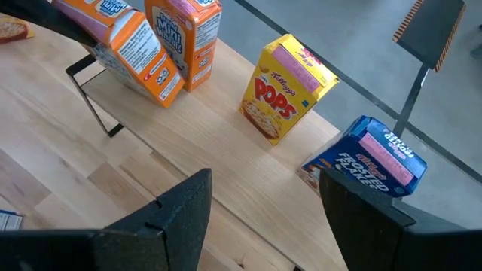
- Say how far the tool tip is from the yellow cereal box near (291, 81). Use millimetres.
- 150 mm
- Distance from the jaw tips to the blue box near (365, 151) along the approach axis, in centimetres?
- 10.3 cm
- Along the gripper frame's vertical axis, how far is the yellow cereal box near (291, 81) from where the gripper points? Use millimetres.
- up by 21 mm
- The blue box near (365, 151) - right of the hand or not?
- yep
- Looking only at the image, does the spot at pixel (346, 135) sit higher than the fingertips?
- yep
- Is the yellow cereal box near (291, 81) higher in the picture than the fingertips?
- yep
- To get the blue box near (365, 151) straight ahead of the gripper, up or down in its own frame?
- down
